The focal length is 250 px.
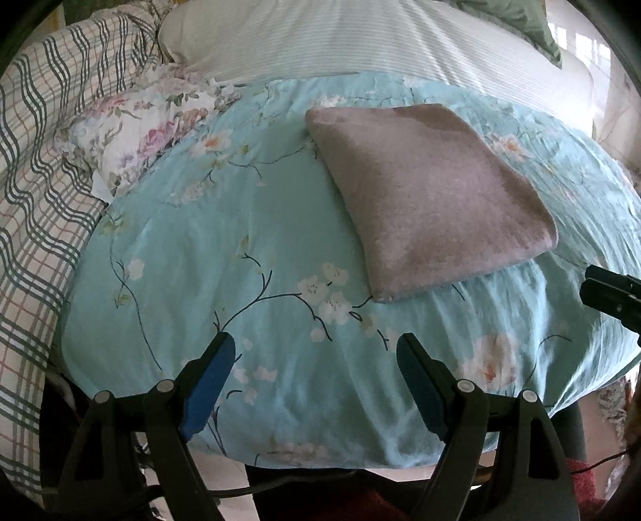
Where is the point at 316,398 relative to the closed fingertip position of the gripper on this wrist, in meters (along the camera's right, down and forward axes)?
(0.001, 0.063, 0.038)

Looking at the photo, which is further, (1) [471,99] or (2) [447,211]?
(1) [471,99]

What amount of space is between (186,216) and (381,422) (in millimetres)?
327

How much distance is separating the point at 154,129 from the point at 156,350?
495mm

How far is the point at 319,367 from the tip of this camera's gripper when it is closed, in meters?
0.07

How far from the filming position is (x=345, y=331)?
19.4 centimetres

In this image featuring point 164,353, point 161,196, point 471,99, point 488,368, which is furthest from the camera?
point 471,99

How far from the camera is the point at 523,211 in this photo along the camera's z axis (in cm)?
20.6

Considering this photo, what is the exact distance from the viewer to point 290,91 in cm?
50.3

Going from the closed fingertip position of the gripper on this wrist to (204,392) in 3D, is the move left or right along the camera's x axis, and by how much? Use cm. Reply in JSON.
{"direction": "left", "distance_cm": 3.9}

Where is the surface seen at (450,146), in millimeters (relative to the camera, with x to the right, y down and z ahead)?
(179, -163, 265)

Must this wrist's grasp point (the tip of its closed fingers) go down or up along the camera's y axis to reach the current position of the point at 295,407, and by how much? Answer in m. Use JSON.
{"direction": "down", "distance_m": 0.070}

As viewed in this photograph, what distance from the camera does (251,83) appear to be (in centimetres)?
54.2

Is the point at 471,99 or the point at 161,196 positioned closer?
the point at 161,196

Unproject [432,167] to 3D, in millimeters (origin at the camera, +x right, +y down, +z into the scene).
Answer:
(132, -114, 241)

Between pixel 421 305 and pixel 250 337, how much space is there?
5.84 inches

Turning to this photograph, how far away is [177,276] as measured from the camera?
0.25m

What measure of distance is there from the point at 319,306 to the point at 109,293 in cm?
27.8

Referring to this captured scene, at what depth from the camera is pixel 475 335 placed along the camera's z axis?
0.576ft

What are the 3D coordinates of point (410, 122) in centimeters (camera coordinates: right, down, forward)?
(15.0, -23.0, 32.0)

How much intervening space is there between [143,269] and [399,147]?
35.2cm

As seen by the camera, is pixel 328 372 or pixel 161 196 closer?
pixel 328 372

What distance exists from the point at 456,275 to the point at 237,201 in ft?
0.87

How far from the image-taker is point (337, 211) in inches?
10.73

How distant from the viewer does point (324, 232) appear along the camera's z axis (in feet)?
0.84

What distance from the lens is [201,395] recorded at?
71 mm

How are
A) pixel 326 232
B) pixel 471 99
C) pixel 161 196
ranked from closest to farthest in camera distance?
pixel 326 232, pixel 161 196, pixel 471 99
